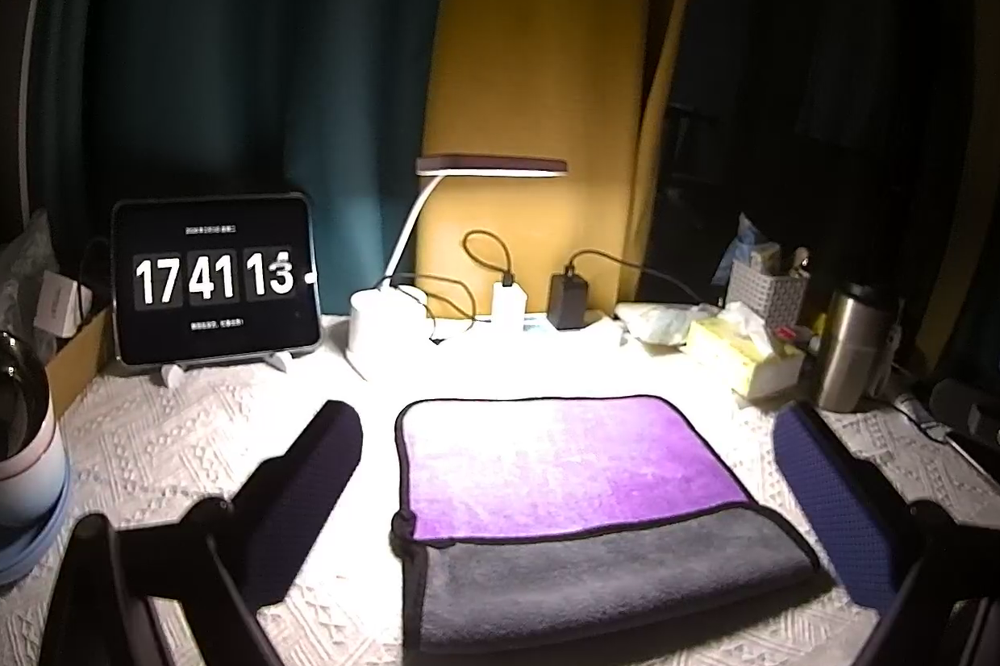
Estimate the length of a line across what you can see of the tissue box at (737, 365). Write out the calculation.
True span: about 6.1 cm
Edge pixels: (729, 387), (749, 338)
Span in pixels = sqrt((749 - 729)^2 + (387 - 338)^2) = 53 px
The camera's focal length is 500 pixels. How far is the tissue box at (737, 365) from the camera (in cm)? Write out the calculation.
Depth = focal length * true span / span in pixels = 500 * 6.1 / 53 = 57.5 cm
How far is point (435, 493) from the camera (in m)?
0.36
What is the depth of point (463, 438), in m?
0.43
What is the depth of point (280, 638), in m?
0.20
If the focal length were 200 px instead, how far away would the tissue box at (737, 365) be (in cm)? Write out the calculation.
Depth = focal length * true span / span in pixels = 200 * 6.1 / 53 = 23.0 cm
